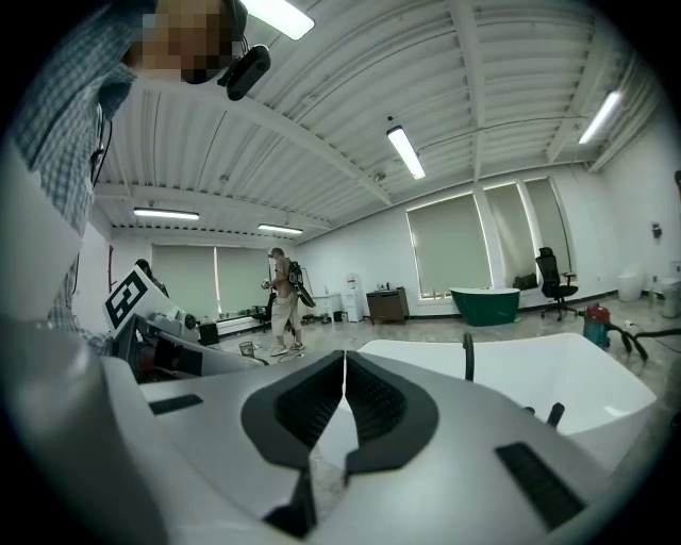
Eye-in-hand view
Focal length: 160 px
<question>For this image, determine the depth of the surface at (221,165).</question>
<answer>It's roughly 165.7cm from the lens.</answer>
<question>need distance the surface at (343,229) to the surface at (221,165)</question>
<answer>About 325.5cm, straight-line.</answer>
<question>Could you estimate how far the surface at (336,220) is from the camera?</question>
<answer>Maybe 432.5cm.</answer>
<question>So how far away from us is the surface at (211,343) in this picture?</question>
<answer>Looks like 293.1cm.</answer>
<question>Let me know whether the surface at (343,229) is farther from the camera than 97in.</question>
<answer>Yes</answer>
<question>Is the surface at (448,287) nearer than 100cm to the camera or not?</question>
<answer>No</answer>
